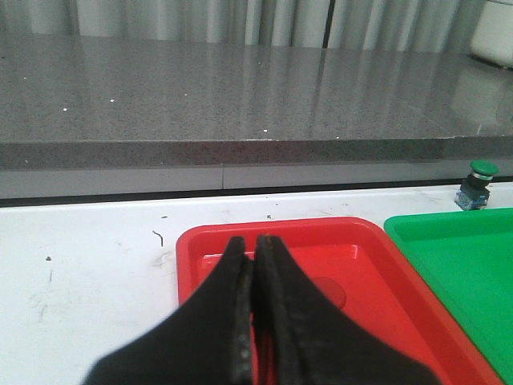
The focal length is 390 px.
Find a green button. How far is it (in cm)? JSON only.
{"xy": [483, 168], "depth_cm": 60.4}
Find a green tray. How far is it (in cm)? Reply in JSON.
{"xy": [460, 252], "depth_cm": 53.2}
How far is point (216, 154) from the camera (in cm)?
57.3
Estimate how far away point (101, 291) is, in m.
0.426
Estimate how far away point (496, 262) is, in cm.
51.8
